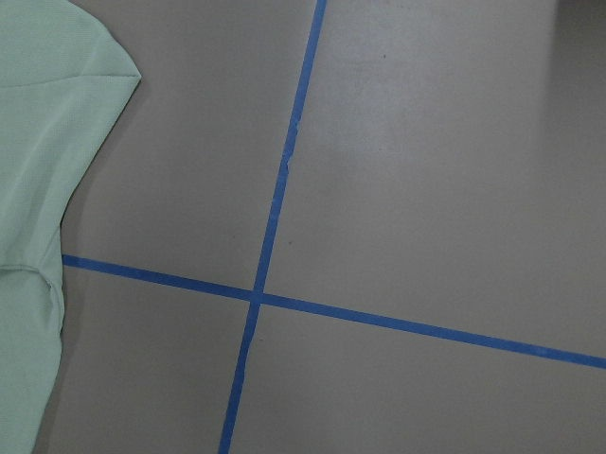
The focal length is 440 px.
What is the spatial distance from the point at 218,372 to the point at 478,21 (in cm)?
44.1

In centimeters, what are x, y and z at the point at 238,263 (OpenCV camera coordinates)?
(-6.3, 3.6, 41.8)

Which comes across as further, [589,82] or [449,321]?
[589,82]

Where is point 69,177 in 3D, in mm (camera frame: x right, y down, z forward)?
(-221, -46, 413)

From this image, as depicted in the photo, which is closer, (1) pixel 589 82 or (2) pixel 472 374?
(2) pixel 472 374

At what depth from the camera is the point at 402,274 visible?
0.424 meters

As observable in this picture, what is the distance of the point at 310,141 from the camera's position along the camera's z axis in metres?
0.435

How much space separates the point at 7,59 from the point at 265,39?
0.838 ft

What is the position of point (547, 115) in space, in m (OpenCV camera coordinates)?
(0.251, -0.113, 0.450)

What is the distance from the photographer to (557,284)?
43.1 centimetres

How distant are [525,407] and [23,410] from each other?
46.4 centimetres

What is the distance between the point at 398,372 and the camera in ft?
1.357

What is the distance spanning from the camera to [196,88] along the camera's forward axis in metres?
0.436

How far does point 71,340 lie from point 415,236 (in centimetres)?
33.7

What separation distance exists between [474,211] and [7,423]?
478 mm

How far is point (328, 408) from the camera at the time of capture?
407 millimetres

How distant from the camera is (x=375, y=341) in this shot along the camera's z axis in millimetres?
416

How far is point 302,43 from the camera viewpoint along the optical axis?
0.447m

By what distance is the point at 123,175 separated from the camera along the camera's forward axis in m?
0.422

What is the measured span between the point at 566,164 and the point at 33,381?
55.3 centimetres

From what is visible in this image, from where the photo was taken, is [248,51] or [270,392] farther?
[248,51]
